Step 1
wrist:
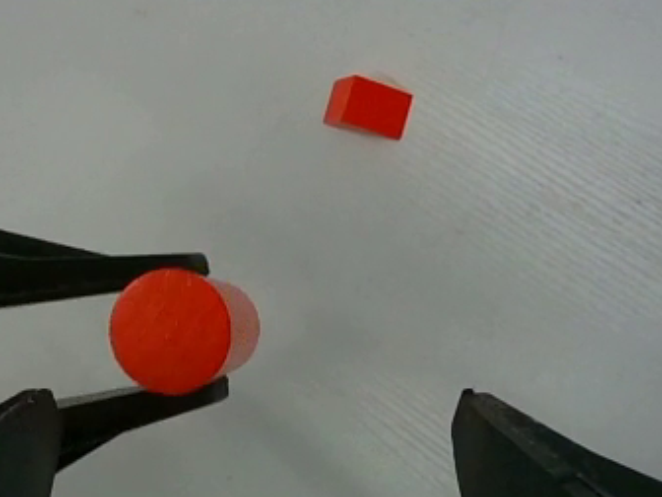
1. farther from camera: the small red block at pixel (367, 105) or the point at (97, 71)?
The point at (97, 71)
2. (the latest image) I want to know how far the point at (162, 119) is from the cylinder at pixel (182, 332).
~14.5 inches
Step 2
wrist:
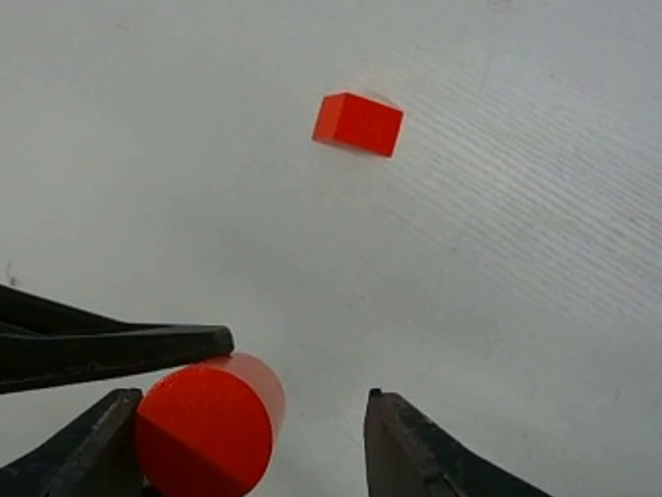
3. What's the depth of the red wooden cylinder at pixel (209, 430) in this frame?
~5.1 inches
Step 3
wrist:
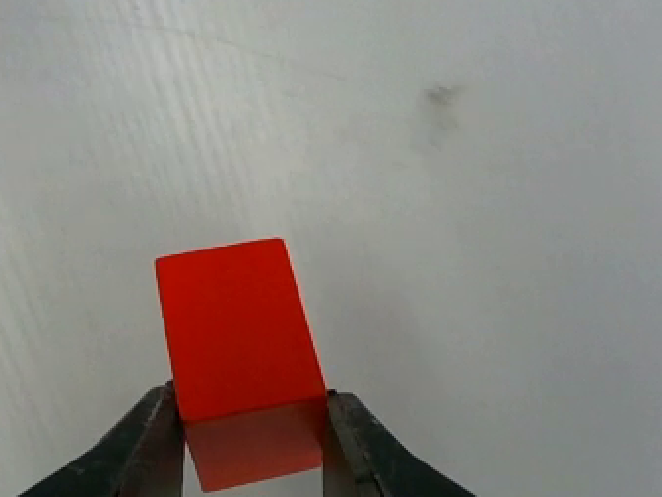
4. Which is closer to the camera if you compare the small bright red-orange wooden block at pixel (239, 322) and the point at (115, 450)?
The point at (115, 450)
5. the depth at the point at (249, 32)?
~9.1 inches
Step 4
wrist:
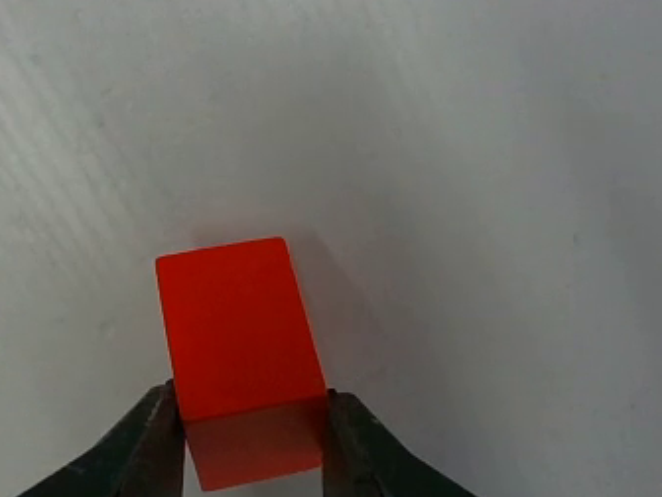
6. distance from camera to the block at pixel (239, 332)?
~5.3 inches
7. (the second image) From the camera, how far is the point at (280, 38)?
~17.8 inches
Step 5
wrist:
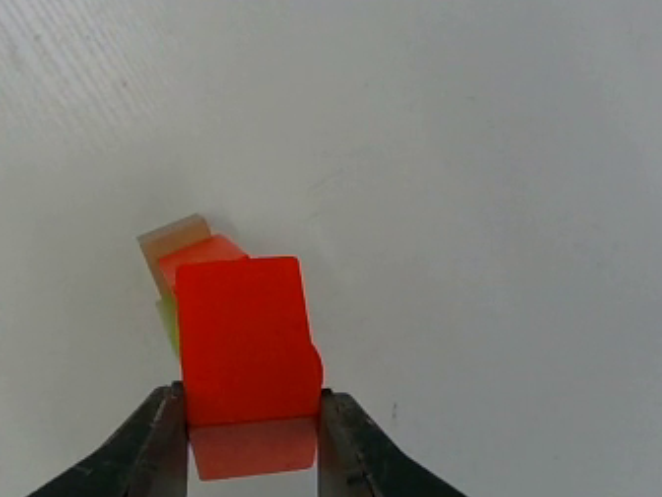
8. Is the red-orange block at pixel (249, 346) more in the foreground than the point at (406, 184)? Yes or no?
Yes
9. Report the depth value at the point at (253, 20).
~11.3 inches
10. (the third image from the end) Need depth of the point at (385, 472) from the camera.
~3.9 inches
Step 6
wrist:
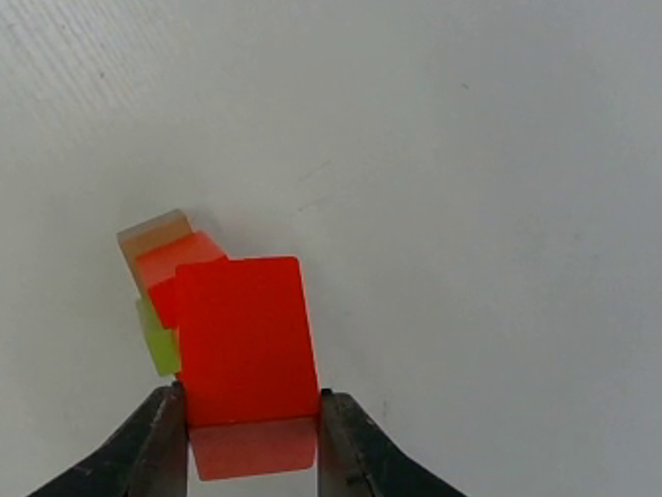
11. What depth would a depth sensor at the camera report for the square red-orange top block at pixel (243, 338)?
~5.7 inches
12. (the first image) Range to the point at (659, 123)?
~14.6 inches
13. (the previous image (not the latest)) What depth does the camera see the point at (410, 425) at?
~12.8 inches
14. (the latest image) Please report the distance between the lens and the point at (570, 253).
~12.8 inches
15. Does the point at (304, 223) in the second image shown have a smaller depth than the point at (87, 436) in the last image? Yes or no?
No
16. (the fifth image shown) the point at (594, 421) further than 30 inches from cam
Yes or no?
No
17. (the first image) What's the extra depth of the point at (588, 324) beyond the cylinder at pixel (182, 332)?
~9.0 inches
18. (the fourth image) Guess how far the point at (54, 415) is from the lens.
~6.5 inches
